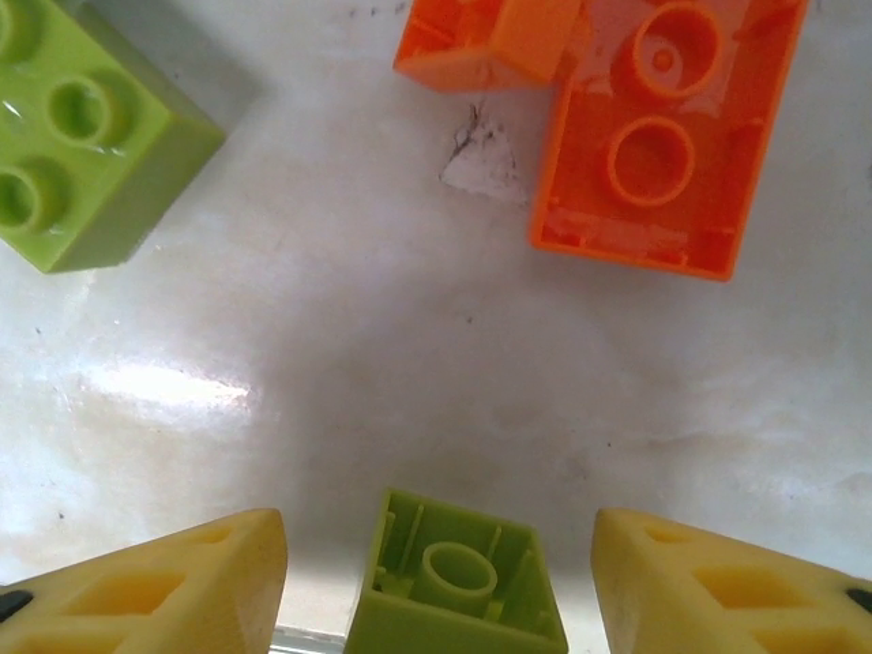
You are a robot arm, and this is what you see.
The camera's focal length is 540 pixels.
Q: State the lateral offset of the small lime brick at [458, 578] with respect to the gripper tips. I need it in centimetres. Use signs: + is right.
A: 0.3
Q: up or down, gripper frame, gripper line to the small lime brick at [458, 578], how far
I need it in centimetres. Count up as positive.
A: -0.7
